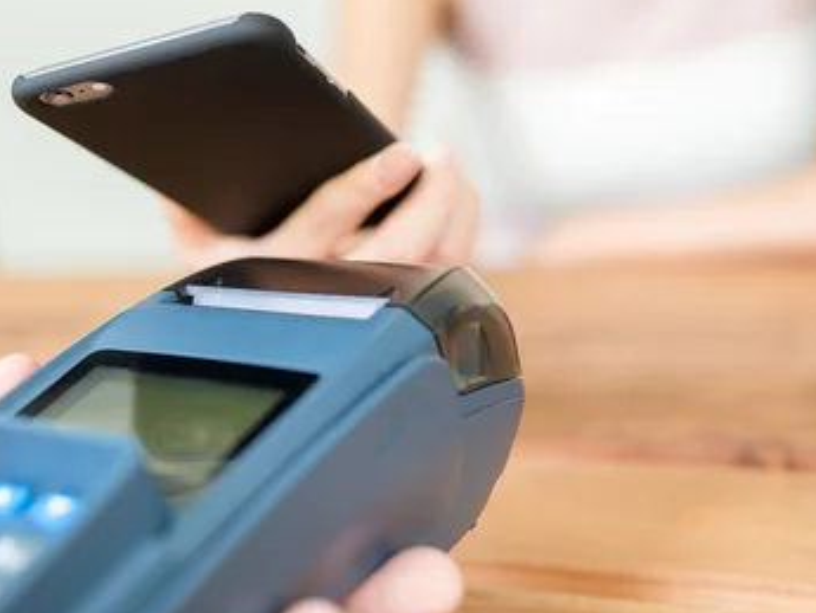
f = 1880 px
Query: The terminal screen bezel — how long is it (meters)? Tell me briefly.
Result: around 0.067 meters
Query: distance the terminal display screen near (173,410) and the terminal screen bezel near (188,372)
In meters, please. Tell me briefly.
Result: About 0.014 meters apart.
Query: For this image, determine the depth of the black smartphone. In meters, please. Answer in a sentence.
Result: I'd say 0.549 meters.
